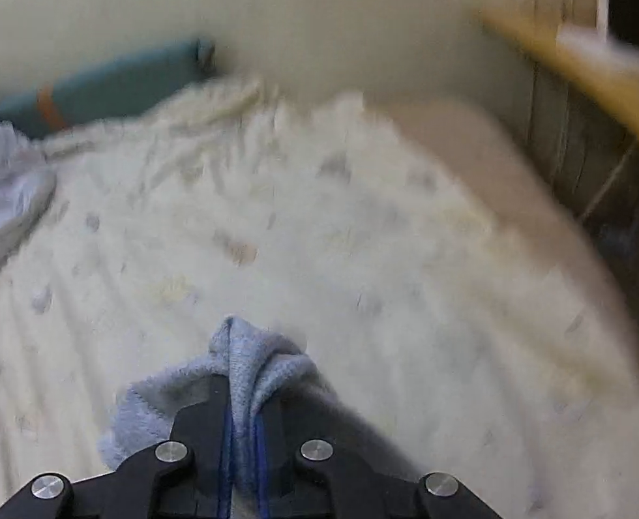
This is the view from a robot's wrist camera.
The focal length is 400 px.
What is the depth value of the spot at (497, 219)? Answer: ~0.518 metres
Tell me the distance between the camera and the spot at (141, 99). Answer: ~0.917 metres
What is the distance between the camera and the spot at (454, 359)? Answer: ~0.387 metres
